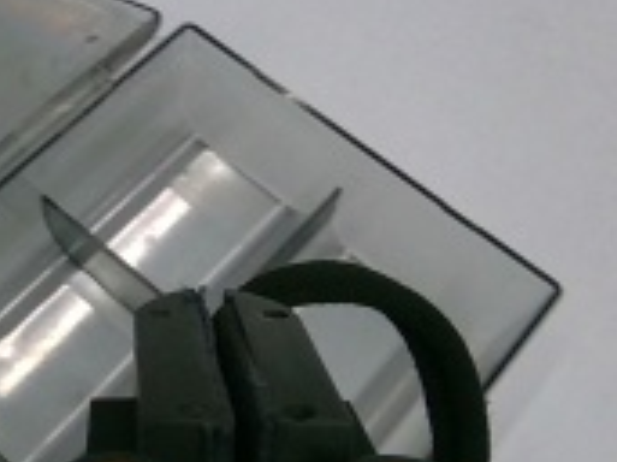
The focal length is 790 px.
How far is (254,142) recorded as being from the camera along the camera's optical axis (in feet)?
0.785

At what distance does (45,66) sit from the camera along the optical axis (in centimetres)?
22.0

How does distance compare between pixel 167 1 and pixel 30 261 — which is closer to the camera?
pixel 30 261

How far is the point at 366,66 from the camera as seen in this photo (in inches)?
11.46

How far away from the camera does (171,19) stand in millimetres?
283

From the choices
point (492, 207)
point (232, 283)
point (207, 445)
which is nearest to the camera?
point (207, 445)

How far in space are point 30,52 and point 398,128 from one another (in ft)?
0.409

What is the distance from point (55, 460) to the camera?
0.639ft

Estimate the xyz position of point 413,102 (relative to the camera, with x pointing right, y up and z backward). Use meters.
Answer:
(0.034, 0.043, -0.288)

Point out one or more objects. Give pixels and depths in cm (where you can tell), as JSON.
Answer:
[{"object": "divided tray", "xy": [171, 218], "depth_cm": 24.1}, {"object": "black elastic band", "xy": [438, 366]}]

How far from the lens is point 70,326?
215 millimetres

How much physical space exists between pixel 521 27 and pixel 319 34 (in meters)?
0.075

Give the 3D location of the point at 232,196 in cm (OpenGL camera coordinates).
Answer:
(-2.4, 1.1, -24.9)

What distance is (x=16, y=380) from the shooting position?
0.669 ft

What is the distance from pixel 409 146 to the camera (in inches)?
10.96

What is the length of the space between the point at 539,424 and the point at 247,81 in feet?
0.424

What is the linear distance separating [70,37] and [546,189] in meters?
0.162

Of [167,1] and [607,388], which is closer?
[607,388]
